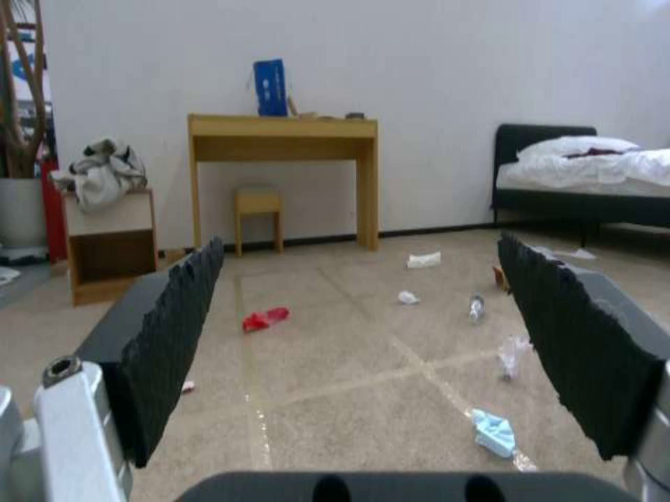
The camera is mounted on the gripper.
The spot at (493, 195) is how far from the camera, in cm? I'd estimate 355.7 cm.
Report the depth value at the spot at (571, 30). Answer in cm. That's 365.0 cm.
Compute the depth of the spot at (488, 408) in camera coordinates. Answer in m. Its depth is about 0.921 m.
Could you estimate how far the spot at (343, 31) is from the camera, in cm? Roughly 290.8 cm from the viewpoint.
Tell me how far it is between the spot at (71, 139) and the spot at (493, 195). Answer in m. It comes to 3.736 m.
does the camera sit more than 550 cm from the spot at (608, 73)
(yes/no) No.
